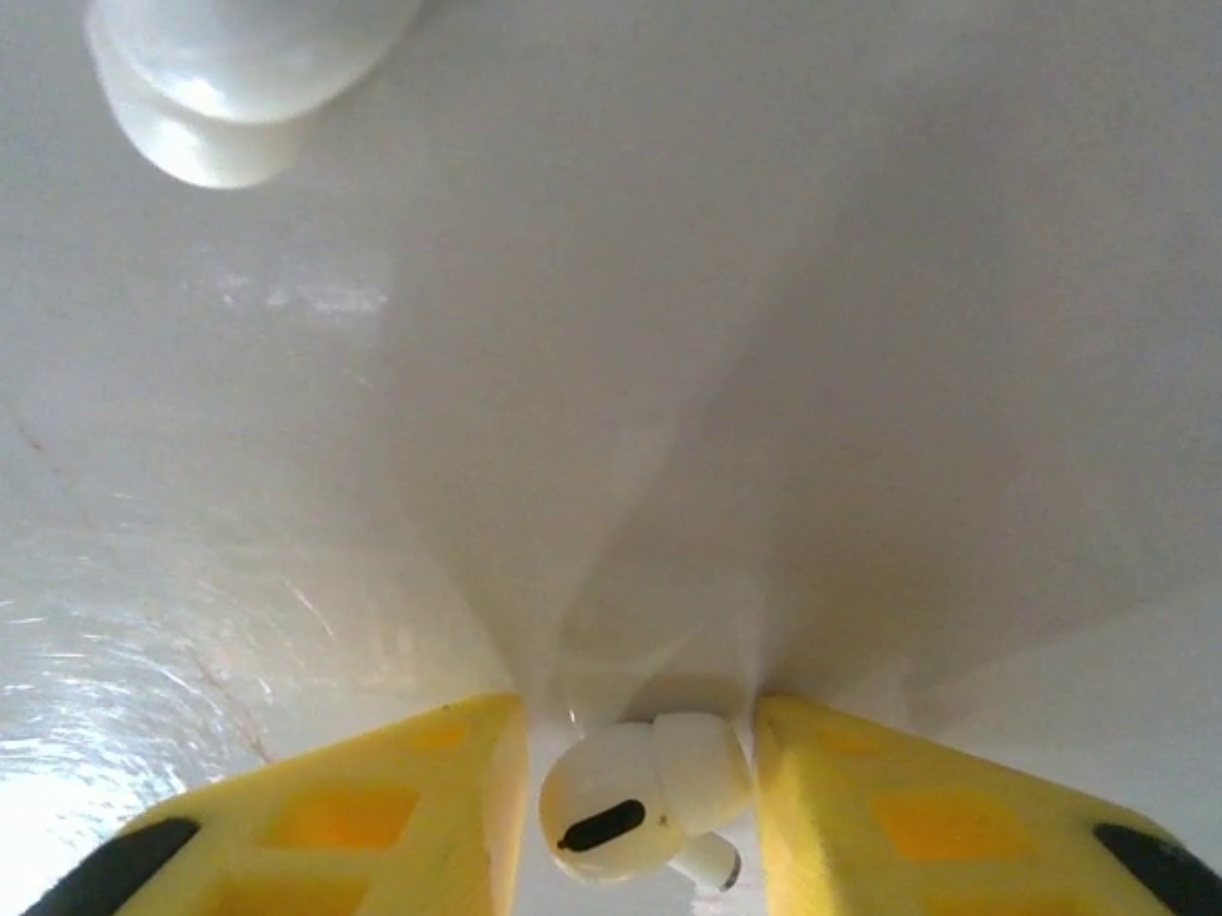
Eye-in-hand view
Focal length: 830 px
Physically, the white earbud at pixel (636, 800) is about 2.3 cm in length.
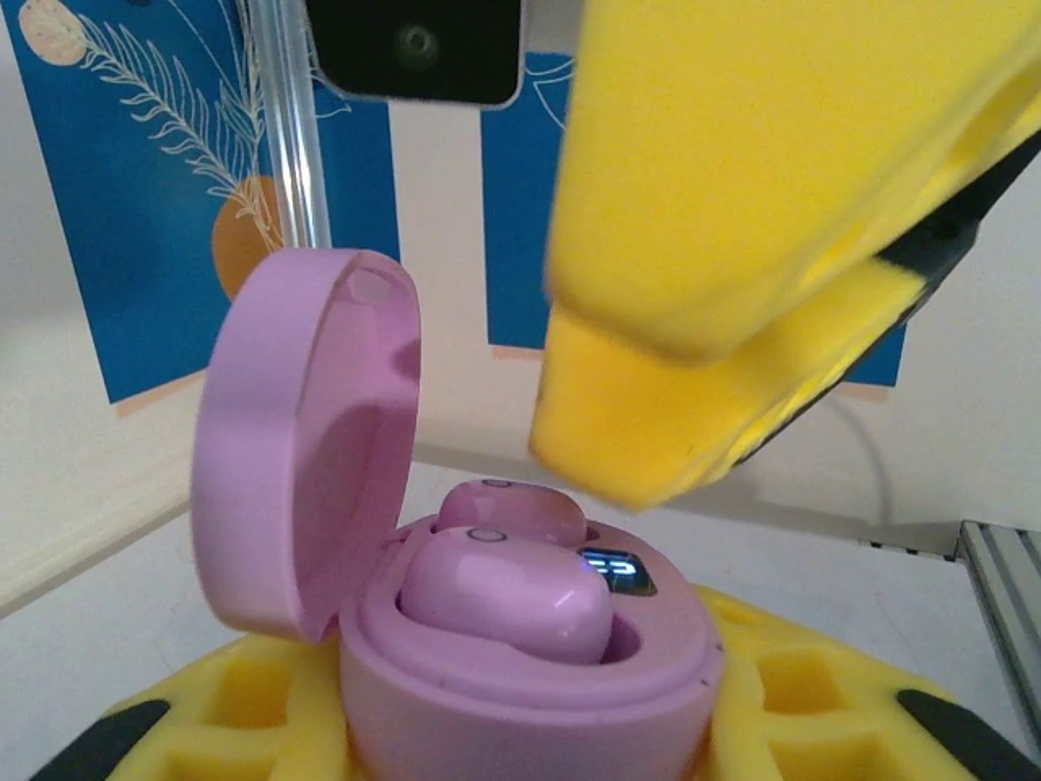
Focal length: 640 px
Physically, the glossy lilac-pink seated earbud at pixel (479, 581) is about 2.0 cm in length.
